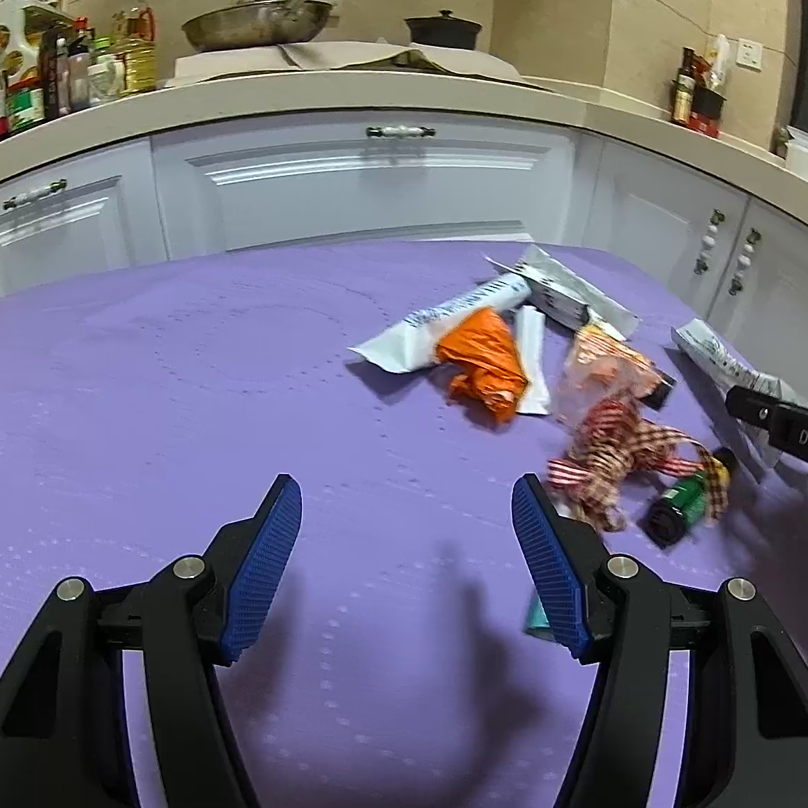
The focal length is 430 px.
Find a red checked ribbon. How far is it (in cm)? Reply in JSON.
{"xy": [613, 440], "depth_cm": 18.2}
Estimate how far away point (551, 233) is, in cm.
90.8
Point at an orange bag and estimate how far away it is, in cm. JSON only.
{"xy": [482, 343], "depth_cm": 21.9}
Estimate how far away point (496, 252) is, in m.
0.402
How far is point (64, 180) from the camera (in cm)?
43.2
